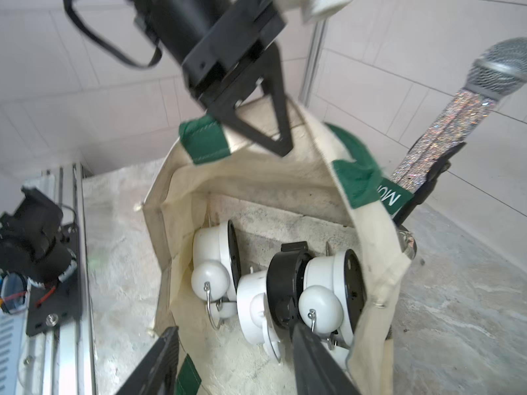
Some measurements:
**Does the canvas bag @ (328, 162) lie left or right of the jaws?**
Right, that's it.

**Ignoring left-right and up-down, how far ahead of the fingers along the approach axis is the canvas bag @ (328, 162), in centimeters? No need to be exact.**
11 cm.

